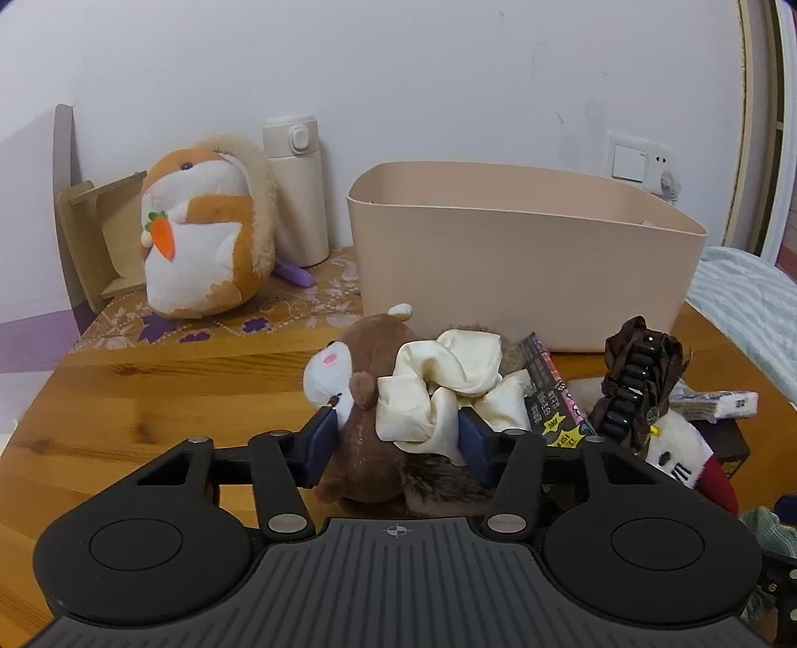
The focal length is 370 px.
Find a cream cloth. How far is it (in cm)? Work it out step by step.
Position in the image: (455, 368)
Edges: (378, 397), (523, 397)
Span in pixels = 523 - 378 = 145 px
Physical span: about 6.2 cm
Depth = focal length * physical span / span in pixels = 370 * 6.2 / 145 = 15.8 cm
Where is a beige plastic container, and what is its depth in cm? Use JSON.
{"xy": [516, 250], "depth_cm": 22.8}
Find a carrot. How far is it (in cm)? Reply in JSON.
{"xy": [159, 226], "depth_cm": 27.8}
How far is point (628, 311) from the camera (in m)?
0.250
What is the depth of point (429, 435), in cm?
14.2
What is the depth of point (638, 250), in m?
0.216
